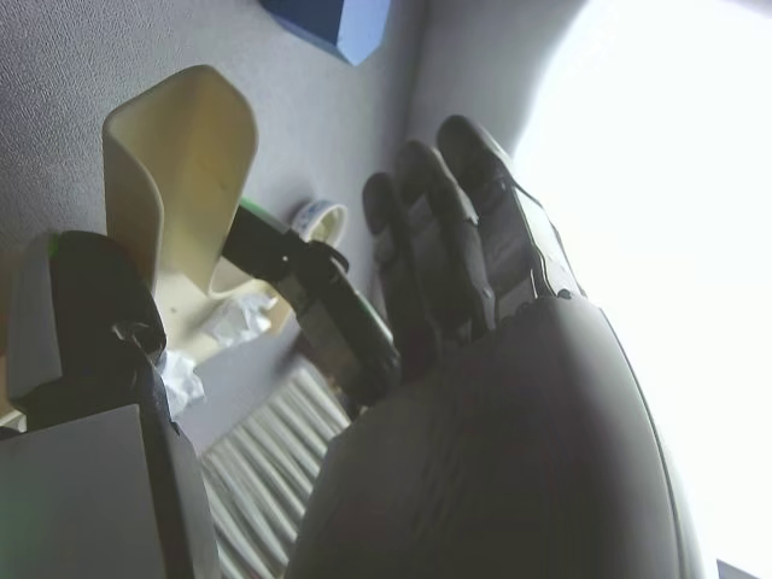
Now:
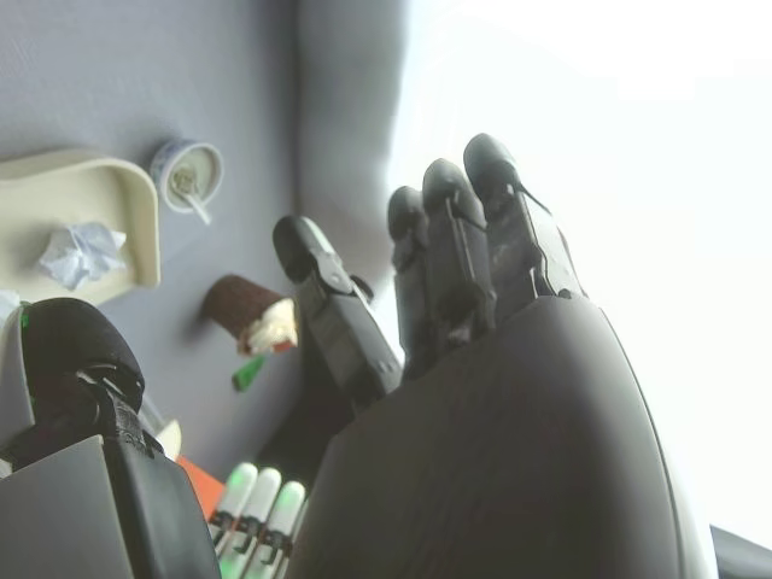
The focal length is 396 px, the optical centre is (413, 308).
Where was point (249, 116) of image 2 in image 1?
[364, 175]
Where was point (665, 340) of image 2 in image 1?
[739, 395]
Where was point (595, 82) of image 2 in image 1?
[700, 159]
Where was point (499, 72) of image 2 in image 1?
[606, 146]
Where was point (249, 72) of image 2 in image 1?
[372, 139]
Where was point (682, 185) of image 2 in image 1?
out of view
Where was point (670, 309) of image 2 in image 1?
[748, 366]
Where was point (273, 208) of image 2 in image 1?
[363, 252]
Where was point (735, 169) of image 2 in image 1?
out of view
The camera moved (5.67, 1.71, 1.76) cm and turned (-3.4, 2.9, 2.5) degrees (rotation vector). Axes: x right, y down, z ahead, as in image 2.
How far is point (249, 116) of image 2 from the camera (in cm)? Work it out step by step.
In image 1: (364, 175)
Lens distortion: small
Corrected for the turn = (364, 175) rotated by (3.4, -2.9, -2.5) degrees = (336, 150)
Disparity in x = 336 - 249 = 87 px
Pixels from centre = 336 - 413 = -77 px
Depth = (focal length * move right - pixels from centre * move ahead) / disparity = (396 * 5.67 - (-77) * 1.76) / 87 = (2245.32 - (-135.52)) / 87 = 2380.84 / 87 = 27.4 cm
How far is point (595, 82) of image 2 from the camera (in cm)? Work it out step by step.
In image 1: (700, 159)
Lens distortion: small
Corrected for the turn = (700, 159) rotated by (3.4, -2.9, -2.5) degrees = (670, 125)
Disparity in x = 670 - 595 = 75 px
Pixels from centre = 670 - 413 = 257 px
Depth = (focal length * move right - pixels from centre * move ahead) / disparity = (396 * 5.67 - 257 * 1.76) / 75 = (2245.32 - 452.32) / 75 = 1793 / 75 = 23.9 cm
